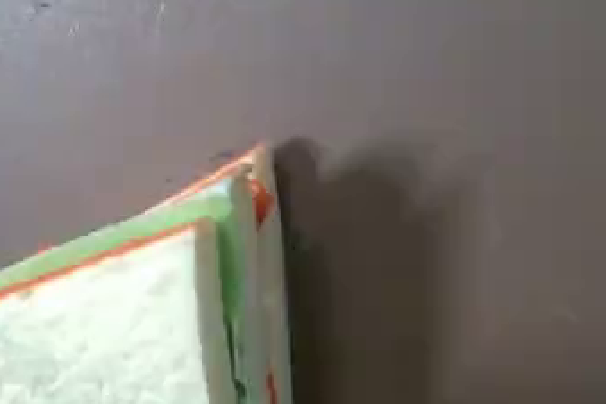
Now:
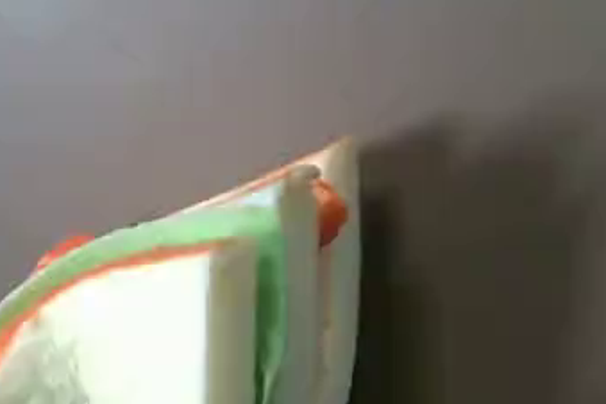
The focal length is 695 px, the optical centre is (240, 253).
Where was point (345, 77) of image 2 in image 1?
[218, 30]
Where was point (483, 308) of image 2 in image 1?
[328, 222]
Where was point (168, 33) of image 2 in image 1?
out of view
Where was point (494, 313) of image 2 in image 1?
[336, 227]
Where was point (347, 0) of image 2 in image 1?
out of view
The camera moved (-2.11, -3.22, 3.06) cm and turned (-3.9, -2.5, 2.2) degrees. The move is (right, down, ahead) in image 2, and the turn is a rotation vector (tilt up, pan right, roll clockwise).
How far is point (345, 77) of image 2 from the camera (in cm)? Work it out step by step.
Same point in image 1: (218, 30)
Lens distortion: small
With the camera's turn undone = (218, 30) rotated by (3.9, 2.5, -2.2) degrees = (238, -23)
Parallax in x = 238 - 345 = -107 px
Pixels from centre = 238 - 240 = -2 px
Depth = (focal length · move right - pixels from centre · move ahead) / parallax = (695 · (-2.11) - (-2) · 3.06) / (-107) = (-1466.45 - (-6.12)) / (-107) = -1460.33 / (-107) = 13.6 cm
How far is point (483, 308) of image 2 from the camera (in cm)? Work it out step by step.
Same point in image 1: (328, 222)
Lens distortion: small
With the camera's turn undone = (328, 222) rotated by (3.9, 2.5, -2.2) degrees = (357, 170)
Parallax in y = 170 - 308 = -138 px
Pixels from centre = 170 - 253 = -83 px
Depth = (focal length · move down - pixels from centre · move ahead) / parallax = (695 · (-3.22) - (-83) · 3.06) / (-138) = (-2237.9 - (-253.98)) / (-138) = -1983.92 / (-138) = 14.4 cm
